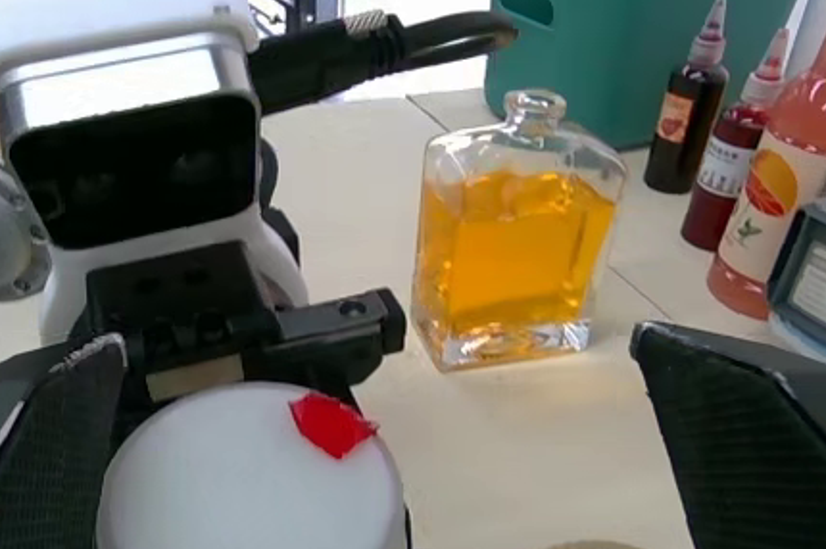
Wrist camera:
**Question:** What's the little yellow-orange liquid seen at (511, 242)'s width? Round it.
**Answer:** ~9 centimetres.

